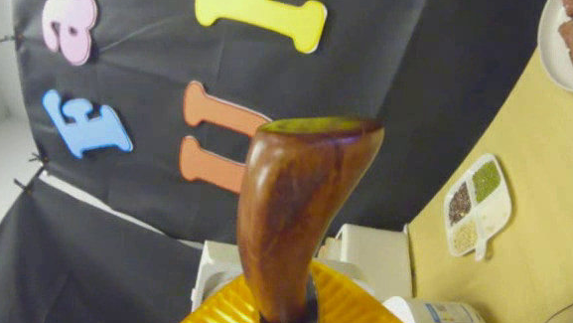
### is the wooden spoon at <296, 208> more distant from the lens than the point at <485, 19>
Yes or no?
no

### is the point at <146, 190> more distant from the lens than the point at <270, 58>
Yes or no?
yes

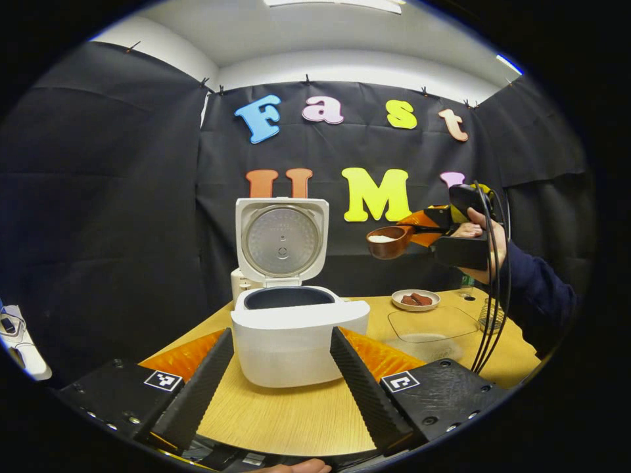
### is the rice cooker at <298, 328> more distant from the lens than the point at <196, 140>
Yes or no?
no

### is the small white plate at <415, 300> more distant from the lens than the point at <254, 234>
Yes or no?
yes

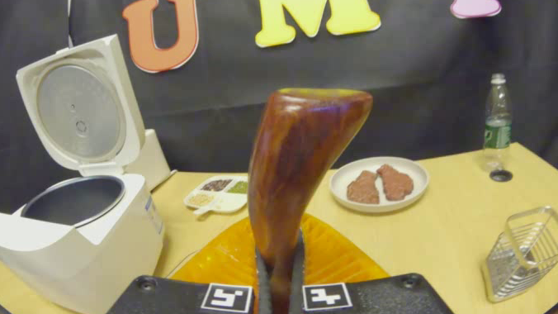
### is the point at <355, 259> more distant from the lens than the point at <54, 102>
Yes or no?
no

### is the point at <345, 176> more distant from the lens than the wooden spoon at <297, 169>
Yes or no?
yes

